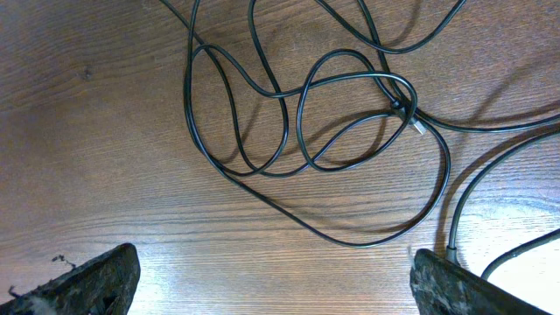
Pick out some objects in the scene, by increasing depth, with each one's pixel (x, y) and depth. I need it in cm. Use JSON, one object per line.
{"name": "thin black cable", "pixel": [543, 122], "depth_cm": 18.7}
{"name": "thin black cable", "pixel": [542, 241], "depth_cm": 20.0}
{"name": "thin black cable", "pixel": [374, 44], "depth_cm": 20.3}
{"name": "thin black cable", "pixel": [451, 252], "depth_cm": 21.5}
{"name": "thin black cable", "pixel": [195, 45], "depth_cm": 24.3}

